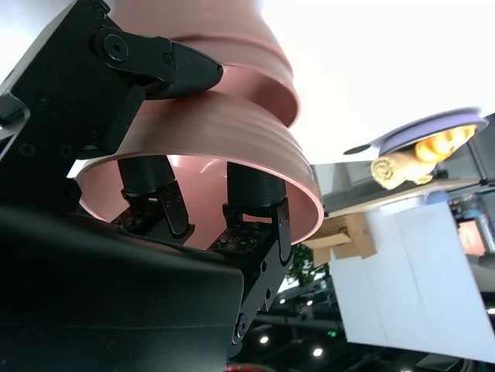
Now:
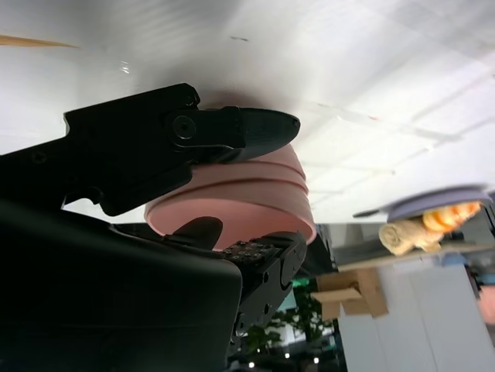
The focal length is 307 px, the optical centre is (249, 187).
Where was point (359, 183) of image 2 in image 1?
[350, 111]
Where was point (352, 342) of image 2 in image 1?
[343, 283]
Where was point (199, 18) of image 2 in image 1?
out of view
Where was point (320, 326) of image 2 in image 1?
[312, 272]
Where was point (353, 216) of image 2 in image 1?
[344, 154]
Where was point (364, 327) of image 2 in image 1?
[354, 268]
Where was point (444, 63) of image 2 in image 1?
out of view
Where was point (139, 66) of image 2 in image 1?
out of view
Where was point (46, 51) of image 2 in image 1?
out of view
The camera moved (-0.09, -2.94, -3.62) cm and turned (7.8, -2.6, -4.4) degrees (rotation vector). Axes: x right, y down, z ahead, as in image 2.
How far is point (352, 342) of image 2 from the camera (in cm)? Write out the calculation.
Match in image 1: (343, 283)
Lens distortion: small
With the camera's turn undone = (343, 283) rotated by (-7.8, 2.6, 4.4) degrees = (354, 341)
Parallax in x = 354 − 352 = 2 px, too small to triangulate
Depth by eye ≈ 212.0 cm
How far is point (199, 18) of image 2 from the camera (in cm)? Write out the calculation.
Match in image 1: out of view, so can't triangulate
Depth by eye ≈ 15.0 cm
